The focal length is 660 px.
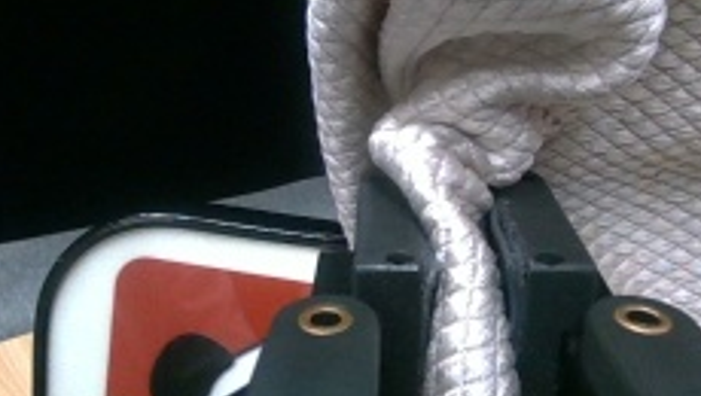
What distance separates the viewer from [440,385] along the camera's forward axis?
7.9 centimetres

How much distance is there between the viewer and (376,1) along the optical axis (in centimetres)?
8.9

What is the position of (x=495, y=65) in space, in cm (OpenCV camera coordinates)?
(2.0, -1.8, 9.0)

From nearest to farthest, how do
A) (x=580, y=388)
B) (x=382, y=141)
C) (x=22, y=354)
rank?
(x=580, y=388), (x=382, y=141), (x=22, y=354)

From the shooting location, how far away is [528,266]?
77mm

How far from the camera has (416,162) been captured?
9.1 centimetres

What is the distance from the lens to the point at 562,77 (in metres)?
0.09

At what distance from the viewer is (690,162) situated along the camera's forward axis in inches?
3.82

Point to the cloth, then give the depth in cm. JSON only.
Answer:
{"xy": [586, 19], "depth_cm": 8.3}

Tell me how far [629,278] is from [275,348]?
70 mm

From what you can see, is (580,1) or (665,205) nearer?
(580,1)

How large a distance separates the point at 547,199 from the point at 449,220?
0.01m

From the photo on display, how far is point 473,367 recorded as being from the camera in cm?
7.9

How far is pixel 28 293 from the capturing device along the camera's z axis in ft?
4.70

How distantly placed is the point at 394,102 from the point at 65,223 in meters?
1.45

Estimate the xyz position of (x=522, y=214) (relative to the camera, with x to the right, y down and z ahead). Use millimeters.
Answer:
(23, 2, 89)

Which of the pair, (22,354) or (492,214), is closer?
(492,214)

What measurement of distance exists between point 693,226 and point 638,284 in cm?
1.4
